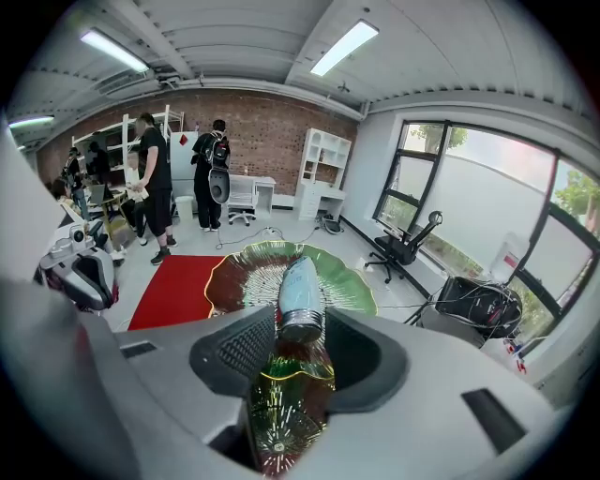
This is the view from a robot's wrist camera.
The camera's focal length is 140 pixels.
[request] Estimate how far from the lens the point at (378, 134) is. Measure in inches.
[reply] 92.7 inches
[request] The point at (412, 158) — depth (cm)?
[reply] 206.9 centimetres
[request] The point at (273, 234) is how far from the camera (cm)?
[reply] 237.2 centimetres
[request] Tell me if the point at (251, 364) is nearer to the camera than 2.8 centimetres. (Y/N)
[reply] N
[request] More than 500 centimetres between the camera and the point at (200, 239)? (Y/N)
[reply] N
